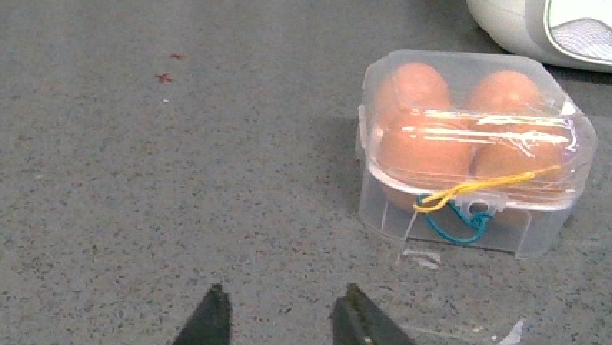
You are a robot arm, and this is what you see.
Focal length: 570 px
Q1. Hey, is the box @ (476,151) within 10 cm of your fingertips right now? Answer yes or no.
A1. no

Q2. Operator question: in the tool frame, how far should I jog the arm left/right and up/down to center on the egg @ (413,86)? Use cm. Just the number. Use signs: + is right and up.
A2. +8.7, -3.3

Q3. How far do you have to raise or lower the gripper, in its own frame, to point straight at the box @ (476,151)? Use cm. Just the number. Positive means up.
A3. -4.6

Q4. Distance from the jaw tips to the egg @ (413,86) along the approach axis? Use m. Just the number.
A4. 0.199

